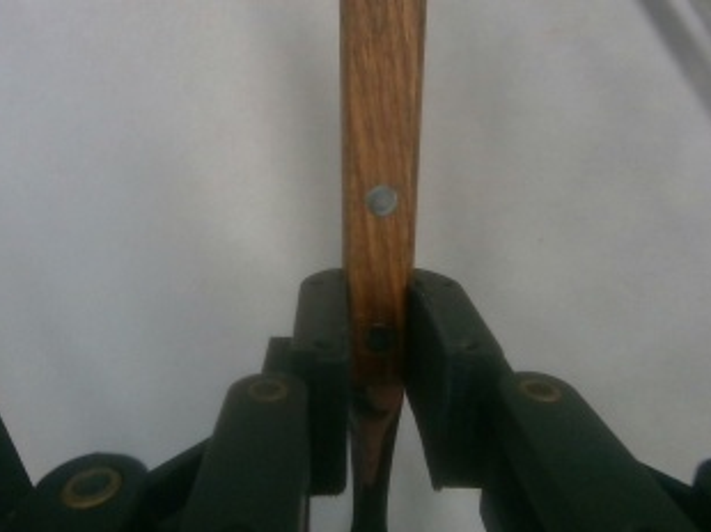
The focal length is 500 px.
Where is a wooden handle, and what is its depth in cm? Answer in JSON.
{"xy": [381, 26], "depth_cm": 7.6}
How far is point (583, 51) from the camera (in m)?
0.140
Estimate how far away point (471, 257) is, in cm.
13.7
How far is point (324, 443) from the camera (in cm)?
6.9
